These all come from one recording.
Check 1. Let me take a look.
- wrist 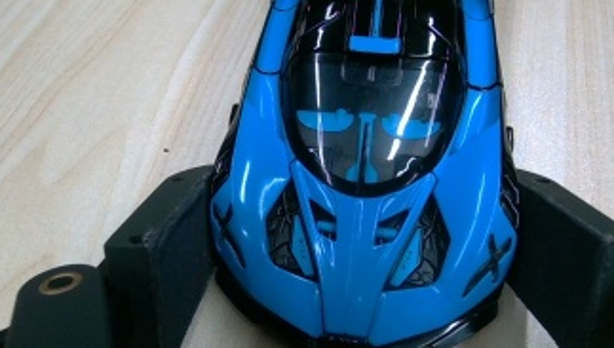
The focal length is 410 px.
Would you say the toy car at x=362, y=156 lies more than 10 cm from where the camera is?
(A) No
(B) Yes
A

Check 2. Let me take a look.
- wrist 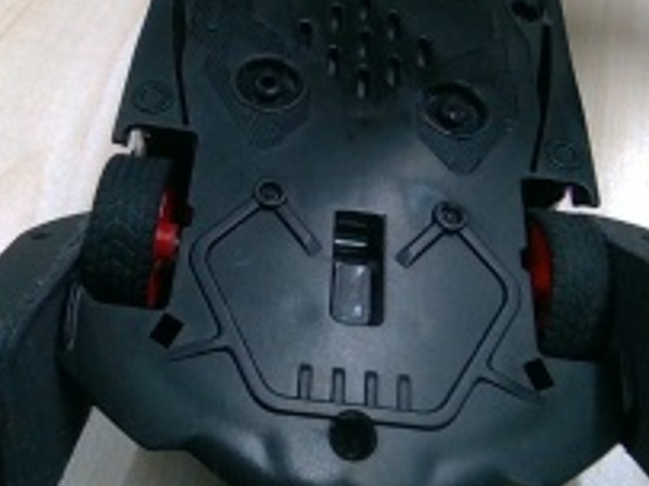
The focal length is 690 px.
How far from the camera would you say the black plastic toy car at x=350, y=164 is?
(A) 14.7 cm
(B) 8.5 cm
B

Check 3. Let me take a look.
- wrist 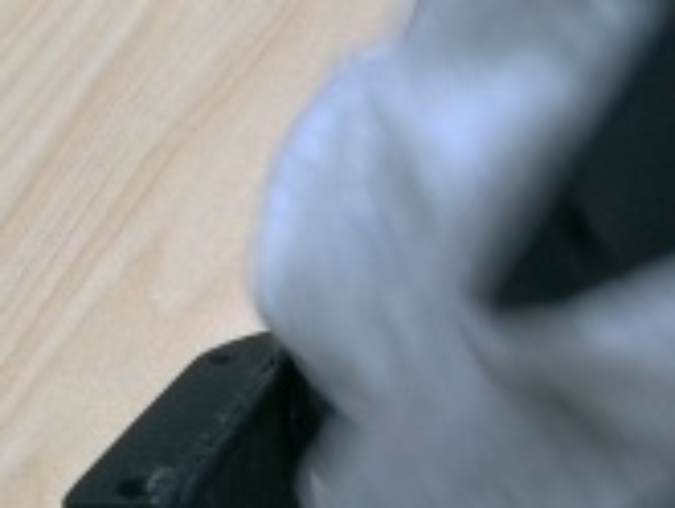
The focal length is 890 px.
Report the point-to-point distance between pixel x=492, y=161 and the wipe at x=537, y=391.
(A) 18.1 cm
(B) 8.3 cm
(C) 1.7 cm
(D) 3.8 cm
C

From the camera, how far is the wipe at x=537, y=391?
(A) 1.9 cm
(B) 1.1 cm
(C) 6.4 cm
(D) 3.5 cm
C

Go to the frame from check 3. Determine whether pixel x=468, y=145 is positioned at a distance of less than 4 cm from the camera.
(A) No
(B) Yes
A

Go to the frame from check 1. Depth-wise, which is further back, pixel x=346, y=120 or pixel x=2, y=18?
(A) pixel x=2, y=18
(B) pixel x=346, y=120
A

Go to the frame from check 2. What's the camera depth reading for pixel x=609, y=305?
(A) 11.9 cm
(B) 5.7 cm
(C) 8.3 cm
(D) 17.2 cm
C

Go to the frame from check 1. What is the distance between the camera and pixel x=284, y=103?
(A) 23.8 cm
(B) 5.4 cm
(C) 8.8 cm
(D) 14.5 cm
C

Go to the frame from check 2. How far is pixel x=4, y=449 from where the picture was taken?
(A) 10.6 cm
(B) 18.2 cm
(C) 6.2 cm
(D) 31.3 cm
C

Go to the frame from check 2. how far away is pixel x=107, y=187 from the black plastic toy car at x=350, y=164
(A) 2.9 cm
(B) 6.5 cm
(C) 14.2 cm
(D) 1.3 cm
A

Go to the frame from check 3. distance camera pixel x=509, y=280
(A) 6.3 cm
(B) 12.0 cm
A

